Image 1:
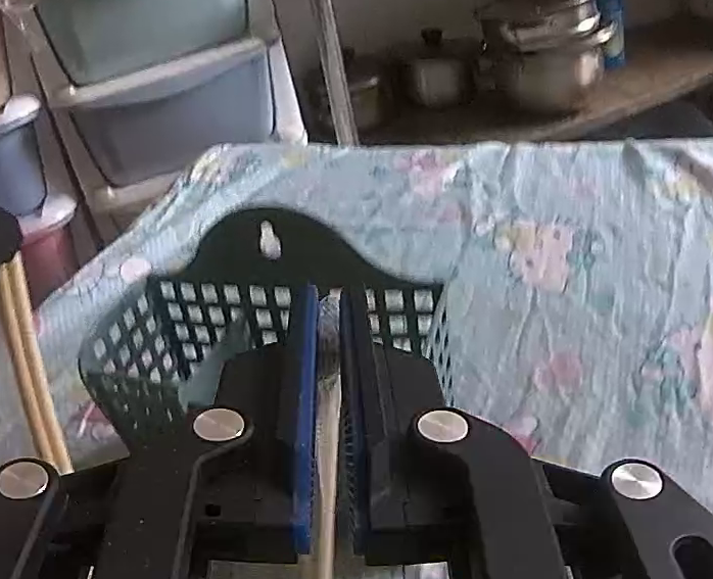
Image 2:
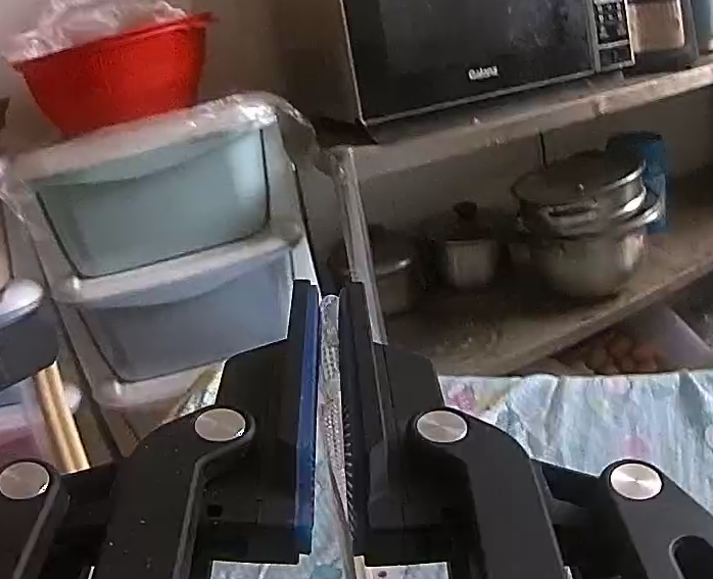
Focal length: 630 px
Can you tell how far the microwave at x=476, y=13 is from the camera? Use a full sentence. The microwave at x=476, y=13 has a depth from the camera of 0.752 metres.
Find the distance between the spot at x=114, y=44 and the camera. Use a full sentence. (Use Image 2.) Seen from the camera, the spot at x=114, y=44 lies at a depth of 0.654 metres.
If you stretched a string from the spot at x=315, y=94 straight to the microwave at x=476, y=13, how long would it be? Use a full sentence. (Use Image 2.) The actual distance between the spot at x=315, y=94 and the microwave at x=476, y=13 is close to 0.264 metres.
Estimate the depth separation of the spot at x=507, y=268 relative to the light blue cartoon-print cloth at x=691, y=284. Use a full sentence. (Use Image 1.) Along the viewing axis, the spot at x=507, y=268 lies beyond the light blue cartoon-print cloth at x=691, y=284 by 0.071 metres.
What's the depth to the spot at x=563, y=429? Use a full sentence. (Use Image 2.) In camera coordinates, the spot at x=563, y=429 has a depth of 0.534 metres.
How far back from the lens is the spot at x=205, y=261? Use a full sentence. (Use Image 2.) Seen from the camera, the spot at x=205, y=261 lies at a depth of 0.758 metres.
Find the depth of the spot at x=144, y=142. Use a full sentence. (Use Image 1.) The distance from the camera to the spot at x=144, y=142 is 0.819 metres.
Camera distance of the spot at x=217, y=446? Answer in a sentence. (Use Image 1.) The distance between the camera and the spot at x=217, y=446 comes out to 0.080 metres.
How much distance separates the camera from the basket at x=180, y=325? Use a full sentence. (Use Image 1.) The camera sees the basket at x=180, y=325 at a depth of 0.358 metres.
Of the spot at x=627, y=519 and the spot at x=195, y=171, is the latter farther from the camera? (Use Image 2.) Yes.
